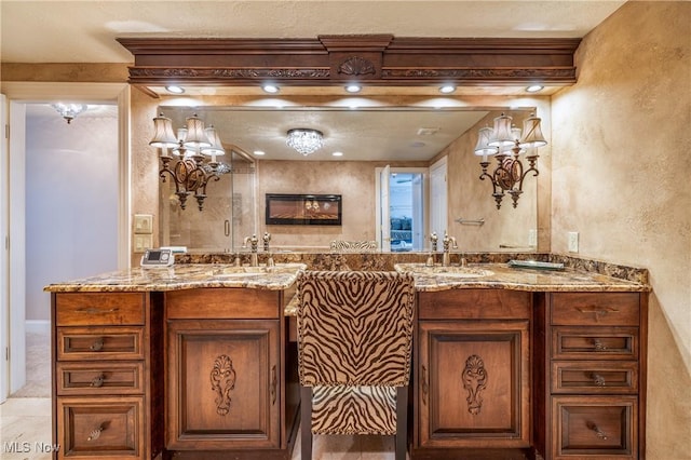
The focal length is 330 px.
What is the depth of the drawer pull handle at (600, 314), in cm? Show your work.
Endpoints: (577, 309), (618, 311)
True size ≈ 18.8 cm
Size in the image = √((618 - 577)² + (311 - 309)²) = 41 px
Depth = focal length × true size / size in the image = 330 × 18.8 / 41 = 151.3 cm
